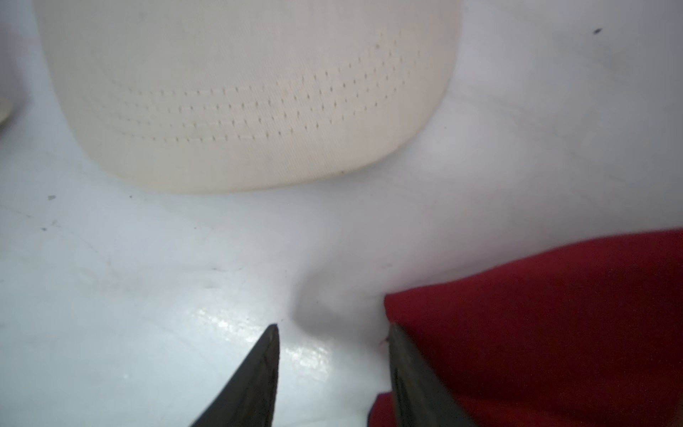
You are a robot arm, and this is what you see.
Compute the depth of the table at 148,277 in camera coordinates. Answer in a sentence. The range from the camera to the table at 148,277 is 10.4 centimetres.
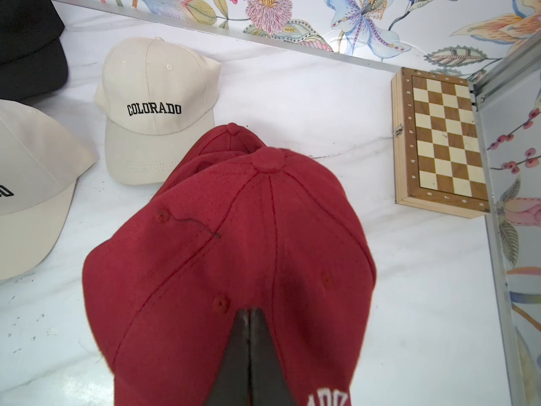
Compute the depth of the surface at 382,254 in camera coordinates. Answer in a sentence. The range from the camera to the surface at 382,254 is 35.9 centimetres.
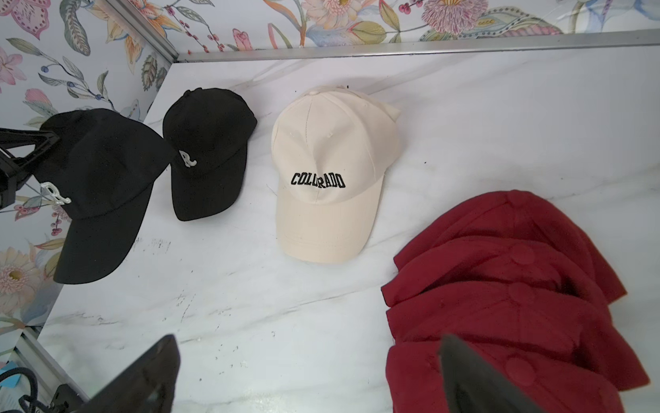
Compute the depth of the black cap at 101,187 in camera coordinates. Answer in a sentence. The range from the camera to the black cap at 101,187 is 31.8 centimetres.
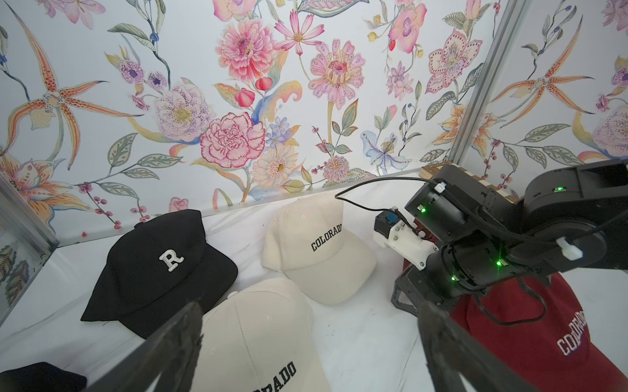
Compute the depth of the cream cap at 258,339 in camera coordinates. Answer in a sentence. The range from the camera to the cream cap at 258,339 is 24.7 centimetres.
